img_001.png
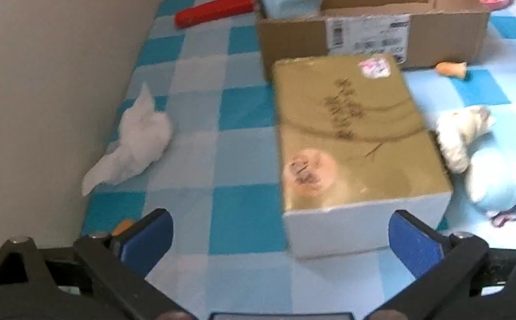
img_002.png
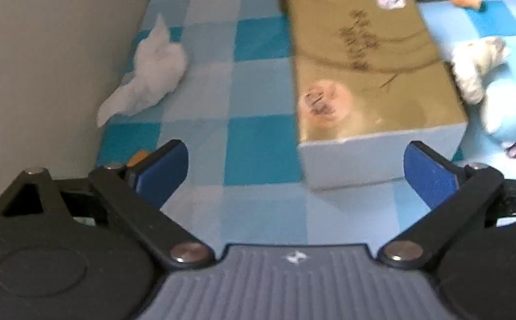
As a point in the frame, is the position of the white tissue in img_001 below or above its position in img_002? below
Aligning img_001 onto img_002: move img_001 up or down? up
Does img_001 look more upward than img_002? yes
